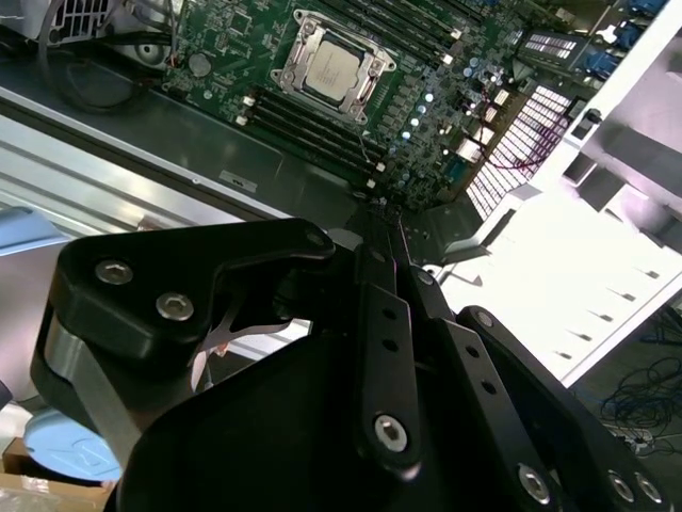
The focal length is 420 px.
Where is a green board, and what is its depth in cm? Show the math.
Position in the image: (432, 37)
Edge pixels: (193, 105), (483, 105)
Apparent size = 483 − 193 = 290 px
Actual size ≈ 28.1 cm
Distance = focal length × actual size / apparent size = 420 × 28.1 / 290 = 40.7 cm
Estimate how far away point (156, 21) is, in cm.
39.0
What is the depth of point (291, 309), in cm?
11.3
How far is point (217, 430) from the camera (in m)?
0.062
